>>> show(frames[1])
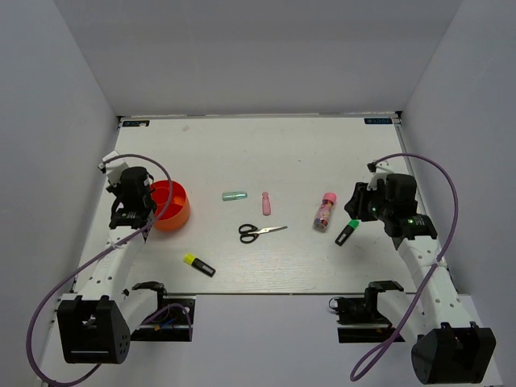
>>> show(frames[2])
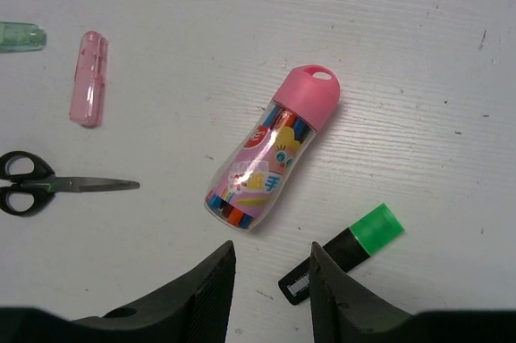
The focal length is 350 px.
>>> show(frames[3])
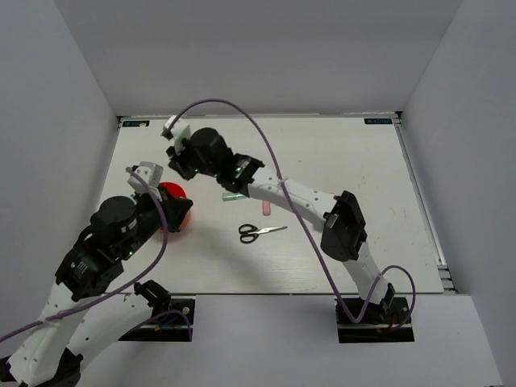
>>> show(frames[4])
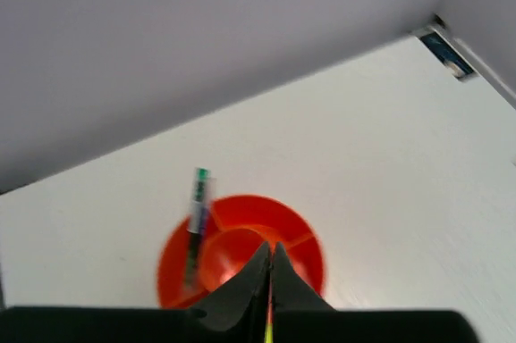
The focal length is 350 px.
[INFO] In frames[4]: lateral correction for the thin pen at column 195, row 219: Left.
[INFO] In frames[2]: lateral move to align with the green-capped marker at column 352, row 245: 2.2 in to the right.
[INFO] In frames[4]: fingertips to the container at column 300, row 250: 7.0 in.
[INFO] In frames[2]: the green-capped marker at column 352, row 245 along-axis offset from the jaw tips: 2.5 in.
